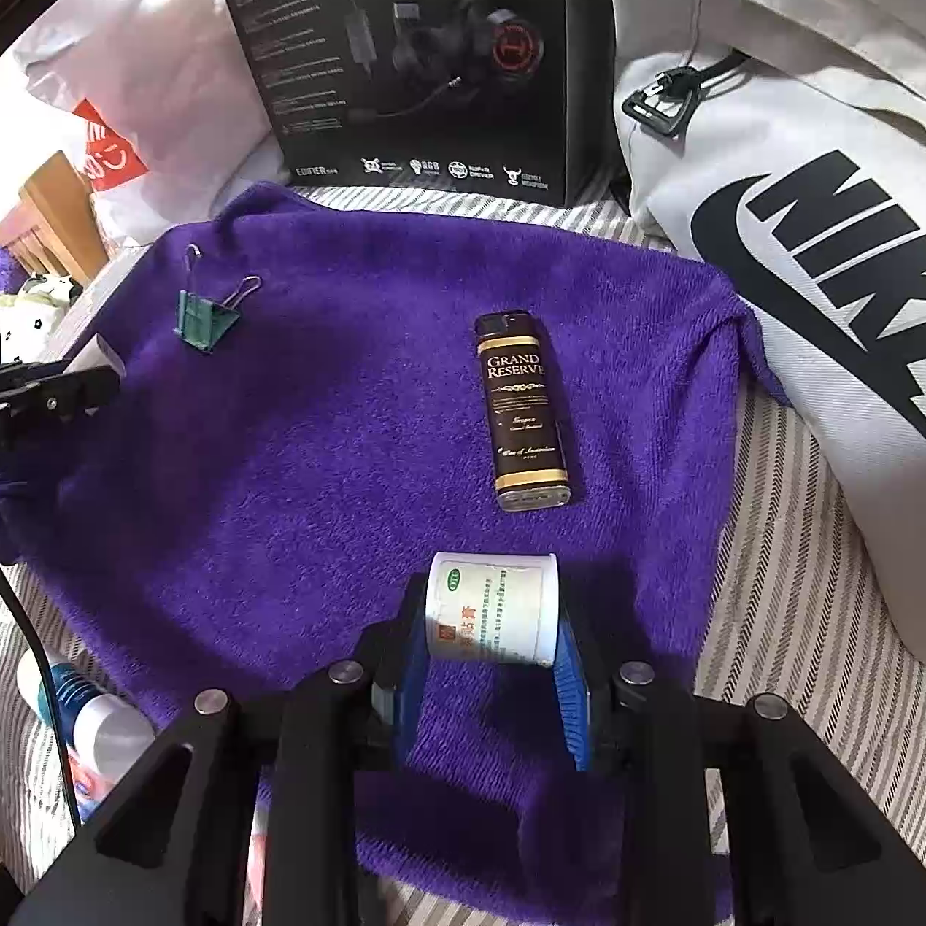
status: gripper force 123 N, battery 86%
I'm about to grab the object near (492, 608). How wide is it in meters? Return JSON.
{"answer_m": 0.032}
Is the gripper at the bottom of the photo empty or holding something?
holding something
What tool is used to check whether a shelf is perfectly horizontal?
a spirit level
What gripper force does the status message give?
123 N
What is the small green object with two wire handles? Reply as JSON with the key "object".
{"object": "binder clip"}
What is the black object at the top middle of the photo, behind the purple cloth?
a product box
